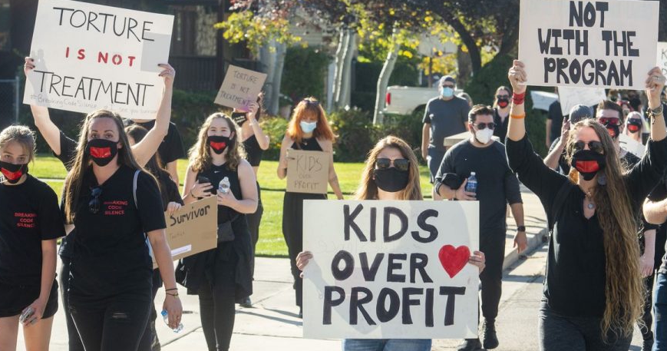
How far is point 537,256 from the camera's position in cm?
2229

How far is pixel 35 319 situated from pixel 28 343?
447mm

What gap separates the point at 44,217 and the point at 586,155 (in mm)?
2867

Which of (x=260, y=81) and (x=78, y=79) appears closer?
(x=78, y=79)

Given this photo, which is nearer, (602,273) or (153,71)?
(602,273)

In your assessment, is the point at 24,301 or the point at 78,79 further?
the point at 78,79

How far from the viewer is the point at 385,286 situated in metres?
8.85

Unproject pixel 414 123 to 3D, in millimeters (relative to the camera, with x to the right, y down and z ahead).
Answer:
(1874, -1202, 43445)

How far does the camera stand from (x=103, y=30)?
12355 mm

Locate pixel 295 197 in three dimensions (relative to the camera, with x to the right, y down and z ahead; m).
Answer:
(-0.33, 0.19, 16.54)

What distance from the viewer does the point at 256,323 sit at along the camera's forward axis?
15336 millimetres

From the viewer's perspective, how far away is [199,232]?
12207 mm

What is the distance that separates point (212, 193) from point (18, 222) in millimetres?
3143

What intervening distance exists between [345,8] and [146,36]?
30890 millimetres

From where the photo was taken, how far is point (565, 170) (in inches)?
564

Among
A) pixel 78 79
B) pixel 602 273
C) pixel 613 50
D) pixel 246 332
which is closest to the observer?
pixel 602 273

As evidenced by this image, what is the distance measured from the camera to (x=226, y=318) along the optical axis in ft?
41.4

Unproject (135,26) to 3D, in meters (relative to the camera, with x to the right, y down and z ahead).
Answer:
(-1.29, -0.97, 12.28)

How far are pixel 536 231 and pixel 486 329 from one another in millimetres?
10195

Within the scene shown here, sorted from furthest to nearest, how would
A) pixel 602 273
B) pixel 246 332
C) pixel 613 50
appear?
1. pixel 246 332
2. pixel 613 50
3. pixel 602 273

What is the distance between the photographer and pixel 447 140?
22266 millimetres

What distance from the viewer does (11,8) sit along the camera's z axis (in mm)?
49701

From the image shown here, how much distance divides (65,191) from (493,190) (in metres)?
5.37
